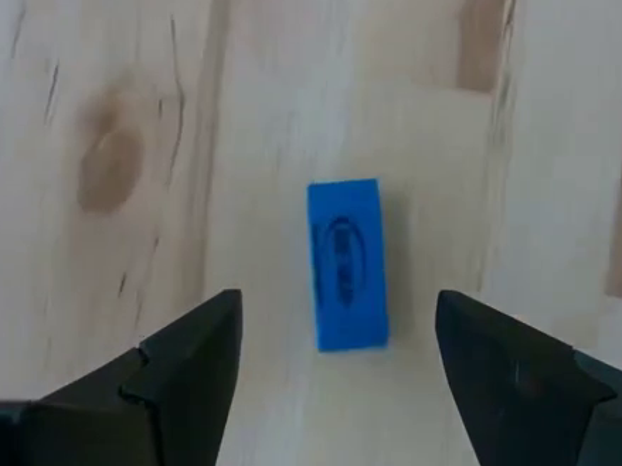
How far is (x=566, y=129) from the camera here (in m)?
0.15

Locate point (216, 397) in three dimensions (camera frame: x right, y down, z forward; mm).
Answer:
(-17, 30, 83)

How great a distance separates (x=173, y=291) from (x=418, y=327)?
0.08 metres

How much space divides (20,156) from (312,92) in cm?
9.1

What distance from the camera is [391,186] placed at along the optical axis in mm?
144

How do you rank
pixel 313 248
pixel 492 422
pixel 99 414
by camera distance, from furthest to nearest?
pixel 313 248 > pixel 492 422 > pixel 99 414

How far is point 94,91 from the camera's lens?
0.14 meters

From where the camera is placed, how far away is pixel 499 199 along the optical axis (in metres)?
0.15

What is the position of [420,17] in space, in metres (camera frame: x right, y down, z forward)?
(0.034, -0.068, 0.144)

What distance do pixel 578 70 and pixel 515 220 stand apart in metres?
0.05

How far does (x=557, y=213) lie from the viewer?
0.15 m

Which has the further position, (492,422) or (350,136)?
(350,136)

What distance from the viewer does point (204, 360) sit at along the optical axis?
0.07 meters

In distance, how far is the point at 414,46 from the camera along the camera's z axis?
0.473ft

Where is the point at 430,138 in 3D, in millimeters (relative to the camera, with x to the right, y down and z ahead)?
(37, -30, 145)

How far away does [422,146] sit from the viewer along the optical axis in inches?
5.69

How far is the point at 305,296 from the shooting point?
142 mm

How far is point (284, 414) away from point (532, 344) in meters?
0.09

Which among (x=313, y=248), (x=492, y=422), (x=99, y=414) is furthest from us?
(x=313, y=248)

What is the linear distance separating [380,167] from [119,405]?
10.7 cm

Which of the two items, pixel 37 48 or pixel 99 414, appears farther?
pixel 37 48

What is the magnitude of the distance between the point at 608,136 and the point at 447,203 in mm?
58
